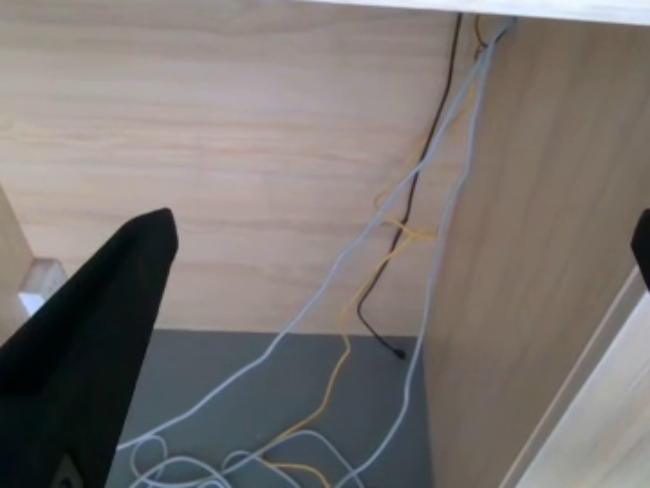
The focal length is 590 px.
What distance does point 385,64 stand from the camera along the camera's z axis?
0.835m

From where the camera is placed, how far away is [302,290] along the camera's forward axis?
117.1 cm

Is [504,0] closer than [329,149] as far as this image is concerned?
Yes

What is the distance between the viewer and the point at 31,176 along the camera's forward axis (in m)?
1.013

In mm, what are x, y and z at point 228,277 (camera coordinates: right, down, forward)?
(-178, 65, 1160)

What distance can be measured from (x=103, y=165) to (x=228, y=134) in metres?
0.214

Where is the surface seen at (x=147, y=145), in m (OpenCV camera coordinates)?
(-0.270, -0.149, 0.957)

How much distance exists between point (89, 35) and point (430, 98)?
0.470 metres

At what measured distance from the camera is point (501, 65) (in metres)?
0.756

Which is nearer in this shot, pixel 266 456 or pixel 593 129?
pixel 593 129

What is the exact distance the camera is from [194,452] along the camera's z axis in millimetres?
1109

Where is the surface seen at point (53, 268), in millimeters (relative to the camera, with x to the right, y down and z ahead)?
(-487, 46, 1135)

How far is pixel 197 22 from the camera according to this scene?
81.7cm

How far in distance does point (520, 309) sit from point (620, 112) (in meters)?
0.262

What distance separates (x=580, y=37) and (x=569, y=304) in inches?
9.52

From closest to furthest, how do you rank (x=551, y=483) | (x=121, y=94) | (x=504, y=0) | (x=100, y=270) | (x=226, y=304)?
1. (x=100, y=270)
2. (x=504, y=0)
3. (x=551, y=483)
4. (x=121, y=94)
5. (x=226, y=304)

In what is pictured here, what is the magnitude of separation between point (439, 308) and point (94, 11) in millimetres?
703

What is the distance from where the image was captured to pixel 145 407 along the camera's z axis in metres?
1.173

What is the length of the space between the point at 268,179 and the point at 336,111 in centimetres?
17.2

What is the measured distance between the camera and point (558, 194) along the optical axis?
0.563 meters

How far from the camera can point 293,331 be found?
4.134 ft

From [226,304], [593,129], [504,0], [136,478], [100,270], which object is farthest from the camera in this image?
[226,304]

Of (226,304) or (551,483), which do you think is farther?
(226,304)
